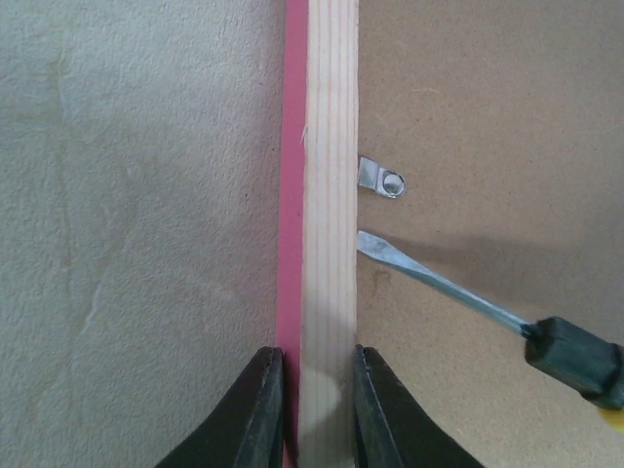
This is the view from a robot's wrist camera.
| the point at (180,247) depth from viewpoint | 94 mm |
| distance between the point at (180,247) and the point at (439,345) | 76 mm |
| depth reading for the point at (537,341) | 85 mm |
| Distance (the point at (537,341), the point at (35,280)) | 112 mm |
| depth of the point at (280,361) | 86 mm |
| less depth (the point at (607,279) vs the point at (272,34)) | The point at (272,34) |
